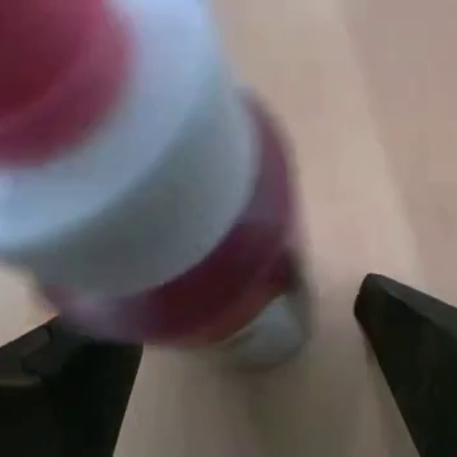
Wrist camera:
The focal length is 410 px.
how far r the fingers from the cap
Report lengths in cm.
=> about 8.6 cm
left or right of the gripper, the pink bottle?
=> left
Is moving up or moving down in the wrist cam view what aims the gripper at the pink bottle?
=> up
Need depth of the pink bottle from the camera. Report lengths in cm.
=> about 4.1 cm
